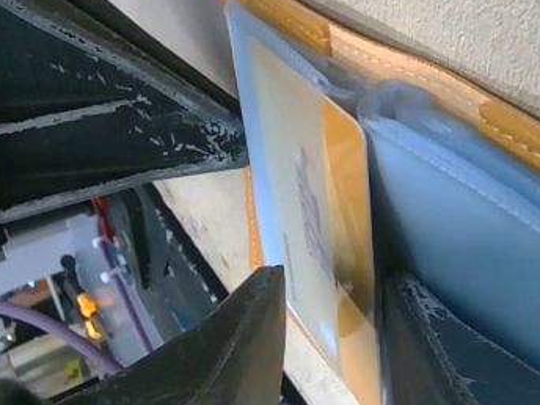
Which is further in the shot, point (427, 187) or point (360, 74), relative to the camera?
point (360, 74)

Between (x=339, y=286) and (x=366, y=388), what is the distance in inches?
0.99

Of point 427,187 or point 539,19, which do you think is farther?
point 427,187

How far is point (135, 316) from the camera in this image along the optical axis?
1.751ft

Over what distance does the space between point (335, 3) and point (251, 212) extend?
0.330 feet

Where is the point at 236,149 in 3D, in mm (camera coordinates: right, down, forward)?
(-9, -15, 189)

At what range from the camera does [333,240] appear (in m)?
0.150

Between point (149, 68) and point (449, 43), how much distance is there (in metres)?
0.085

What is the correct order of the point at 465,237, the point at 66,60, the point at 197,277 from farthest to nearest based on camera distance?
the point at 197,277
the point at 66,60
the point at 465,237

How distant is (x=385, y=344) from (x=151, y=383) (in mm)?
65

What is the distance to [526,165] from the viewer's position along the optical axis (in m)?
0.099

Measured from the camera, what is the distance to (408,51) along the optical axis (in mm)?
122

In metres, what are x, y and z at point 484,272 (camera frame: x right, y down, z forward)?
(0.034, 0.011, 0.106)

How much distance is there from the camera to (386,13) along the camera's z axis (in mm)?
124

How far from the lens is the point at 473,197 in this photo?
0.334 ft

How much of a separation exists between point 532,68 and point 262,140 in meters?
0.085

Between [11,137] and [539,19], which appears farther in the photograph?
[11,137]

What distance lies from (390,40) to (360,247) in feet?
0.136

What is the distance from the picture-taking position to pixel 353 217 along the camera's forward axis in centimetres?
13.5

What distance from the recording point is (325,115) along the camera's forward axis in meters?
0.133

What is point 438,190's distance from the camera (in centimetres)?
10.9

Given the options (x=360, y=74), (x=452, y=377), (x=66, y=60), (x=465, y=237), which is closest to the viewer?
(x=452, y=377)

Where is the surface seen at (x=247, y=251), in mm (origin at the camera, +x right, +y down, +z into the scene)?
(-8, 18, 257)
